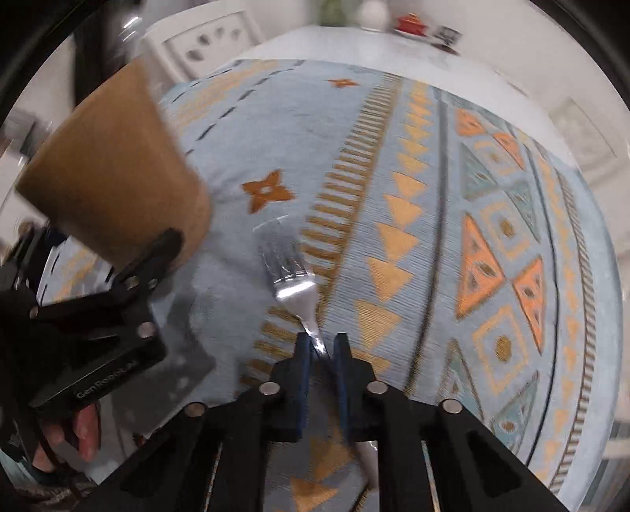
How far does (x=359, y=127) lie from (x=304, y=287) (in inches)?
6.43

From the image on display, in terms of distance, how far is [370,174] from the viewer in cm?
17.1

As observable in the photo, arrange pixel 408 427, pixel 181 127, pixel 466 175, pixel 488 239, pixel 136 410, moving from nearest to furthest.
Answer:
pixel 408 427, pixel 136 410, pixel 488 239, pixel 466 175, pixel 181 127

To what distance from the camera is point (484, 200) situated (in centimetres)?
16.5

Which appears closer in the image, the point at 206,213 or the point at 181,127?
the point at 206,213

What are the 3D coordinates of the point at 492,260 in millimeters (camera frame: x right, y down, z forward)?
(130, -14, 145)

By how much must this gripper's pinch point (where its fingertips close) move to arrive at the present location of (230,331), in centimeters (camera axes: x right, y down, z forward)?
(-5.1, -0.6, 0.3)

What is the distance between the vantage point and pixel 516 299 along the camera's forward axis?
13.4 centimetres

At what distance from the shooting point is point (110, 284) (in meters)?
0.142

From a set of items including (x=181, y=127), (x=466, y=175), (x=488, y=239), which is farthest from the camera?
(x=181, y=127)

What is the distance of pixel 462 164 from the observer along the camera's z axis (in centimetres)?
17.9

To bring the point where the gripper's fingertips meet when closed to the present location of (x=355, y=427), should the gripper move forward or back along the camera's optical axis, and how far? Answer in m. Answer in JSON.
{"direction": "back", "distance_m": 0.064}

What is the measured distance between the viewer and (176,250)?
11.9 cm

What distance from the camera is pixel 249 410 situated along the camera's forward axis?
6.6cm

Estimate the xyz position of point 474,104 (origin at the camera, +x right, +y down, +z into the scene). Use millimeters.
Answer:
(251, -277, 248)

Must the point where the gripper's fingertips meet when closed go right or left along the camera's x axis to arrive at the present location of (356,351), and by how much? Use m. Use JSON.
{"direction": "right", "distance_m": 0.021}

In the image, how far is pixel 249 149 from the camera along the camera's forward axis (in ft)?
0.607

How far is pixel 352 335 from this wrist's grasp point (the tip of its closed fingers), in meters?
0.019

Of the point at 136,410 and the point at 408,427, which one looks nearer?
the point at 408,427

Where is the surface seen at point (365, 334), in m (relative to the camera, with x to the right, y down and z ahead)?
(0.027, 0.030, 0.130)

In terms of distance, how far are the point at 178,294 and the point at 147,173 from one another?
0.081 metres

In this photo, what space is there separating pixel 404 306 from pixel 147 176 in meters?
0.155

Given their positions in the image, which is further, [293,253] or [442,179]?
[442,179]

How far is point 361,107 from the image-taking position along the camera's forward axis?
0.207 meters

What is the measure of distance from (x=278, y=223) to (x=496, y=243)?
0.546 ft

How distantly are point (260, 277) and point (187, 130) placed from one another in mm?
208

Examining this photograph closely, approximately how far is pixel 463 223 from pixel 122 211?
21.7 centimetres
